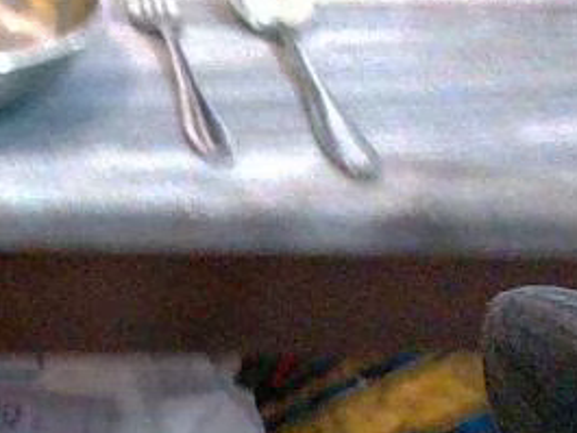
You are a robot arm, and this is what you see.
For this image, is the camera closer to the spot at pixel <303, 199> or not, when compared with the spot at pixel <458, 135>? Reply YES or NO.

YES

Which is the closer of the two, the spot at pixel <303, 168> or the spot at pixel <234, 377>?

spot at pixel <303, 168>

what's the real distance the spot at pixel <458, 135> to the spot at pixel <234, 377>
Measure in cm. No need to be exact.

56

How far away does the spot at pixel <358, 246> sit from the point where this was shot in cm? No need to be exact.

31

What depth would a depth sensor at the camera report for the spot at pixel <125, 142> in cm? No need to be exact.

31

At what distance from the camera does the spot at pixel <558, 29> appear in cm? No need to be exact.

49

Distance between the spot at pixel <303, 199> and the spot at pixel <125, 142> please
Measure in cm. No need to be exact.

7

